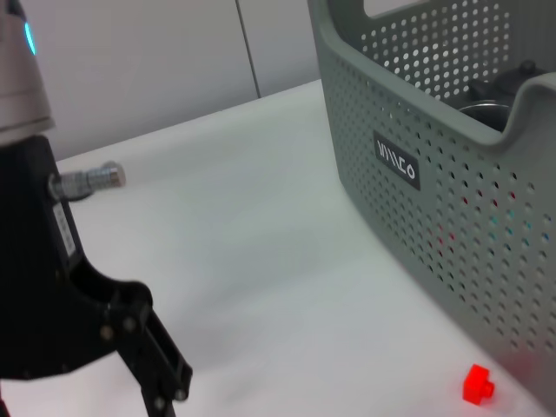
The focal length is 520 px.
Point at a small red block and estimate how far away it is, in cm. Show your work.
Position in the image: (478, 383)
Endpoints: (466, 379), (492, 392)
Size in the image = sqrt((492 - 466)^2 + (392 - 379)^2) = 29 px
Real size ≈ 1.5 cm
Distance from the camera = focal length * real size / size in the image = 520 * 1.5 / 29 = 26.9 cm
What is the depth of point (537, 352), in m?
0.263
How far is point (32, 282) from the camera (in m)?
0.209
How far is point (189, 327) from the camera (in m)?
0.387
